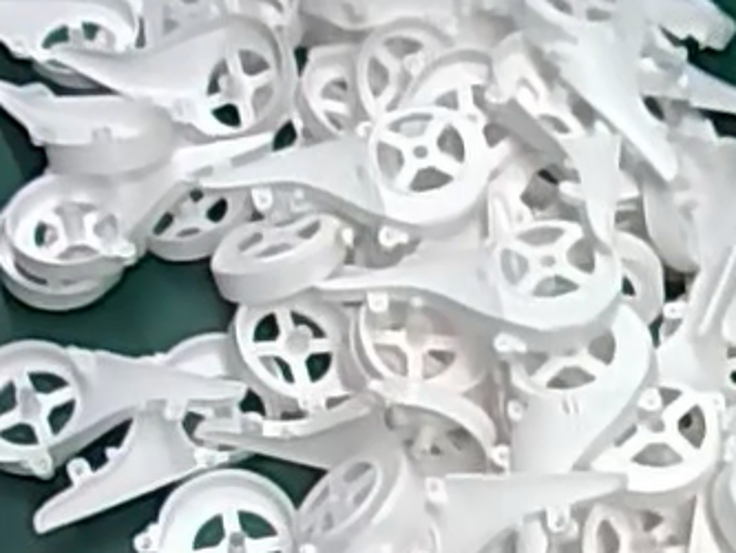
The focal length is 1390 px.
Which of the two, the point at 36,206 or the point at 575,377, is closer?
the point at 575,377

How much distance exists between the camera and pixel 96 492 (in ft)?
1.43

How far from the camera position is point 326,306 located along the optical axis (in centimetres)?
47.4

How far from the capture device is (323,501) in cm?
41.9

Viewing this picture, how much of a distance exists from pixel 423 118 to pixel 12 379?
16.3 centimetres

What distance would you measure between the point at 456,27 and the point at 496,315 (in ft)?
0.44

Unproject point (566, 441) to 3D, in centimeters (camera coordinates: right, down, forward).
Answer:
(6.0, 4.9, 41.3)

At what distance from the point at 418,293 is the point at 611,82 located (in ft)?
0.34

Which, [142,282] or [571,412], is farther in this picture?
[142,282]

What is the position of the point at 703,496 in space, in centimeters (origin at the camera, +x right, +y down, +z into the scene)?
(10.1, 6.6, 41.2)

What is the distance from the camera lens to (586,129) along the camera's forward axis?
18.63 inches

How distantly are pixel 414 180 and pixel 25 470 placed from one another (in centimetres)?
15.7

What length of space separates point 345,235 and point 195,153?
0.07 metres

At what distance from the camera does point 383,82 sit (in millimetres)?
519

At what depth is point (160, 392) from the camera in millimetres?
447

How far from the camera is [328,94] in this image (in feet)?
1.72

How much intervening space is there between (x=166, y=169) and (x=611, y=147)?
0.505ft

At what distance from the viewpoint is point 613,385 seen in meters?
0.41

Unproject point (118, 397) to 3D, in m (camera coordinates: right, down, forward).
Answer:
(-0.082, 0.040, 0.455)

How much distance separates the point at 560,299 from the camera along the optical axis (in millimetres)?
419
